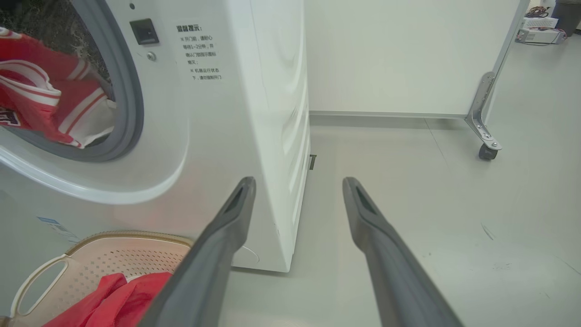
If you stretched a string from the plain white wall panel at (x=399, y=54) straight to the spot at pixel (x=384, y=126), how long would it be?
Going straight from the plain white wall panel at (x=399, y=54) to the spot at pixel (x=384, y=126) covers 292 mm.

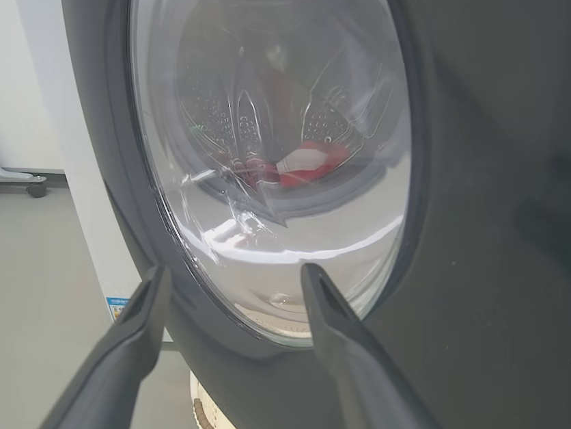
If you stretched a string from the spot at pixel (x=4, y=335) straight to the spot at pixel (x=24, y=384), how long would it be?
Going straight from the spot at pixel (x=4, y=335) to the spot at pixel (x=24, y=384) covers 99 mm.

